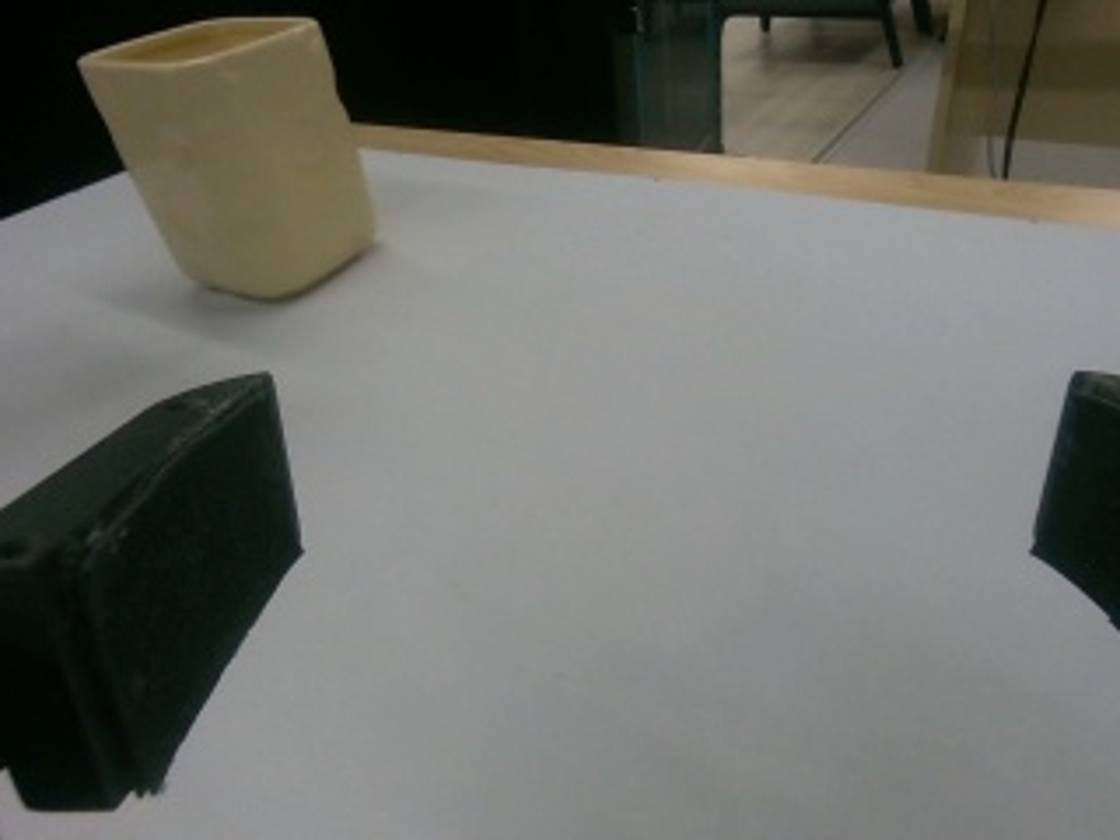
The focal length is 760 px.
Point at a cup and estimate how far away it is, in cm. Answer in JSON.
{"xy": [211, 92], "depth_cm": 30.7}
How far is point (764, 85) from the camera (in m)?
3.083
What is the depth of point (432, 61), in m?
1.321
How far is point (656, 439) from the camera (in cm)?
26.2
